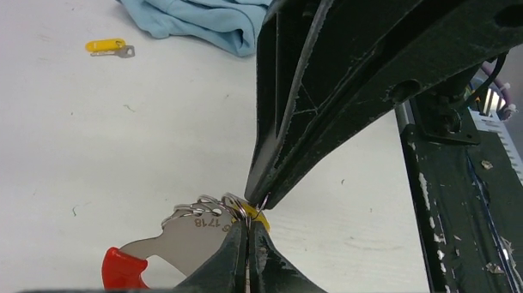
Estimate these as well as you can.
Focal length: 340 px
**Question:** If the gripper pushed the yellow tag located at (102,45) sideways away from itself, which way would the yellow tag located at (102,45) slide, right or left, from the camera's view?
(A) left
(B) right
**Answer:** A

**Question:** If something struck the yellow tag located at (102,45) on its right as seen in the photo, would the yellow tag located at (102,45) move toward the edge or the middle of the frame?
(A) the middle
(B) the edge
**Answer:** B

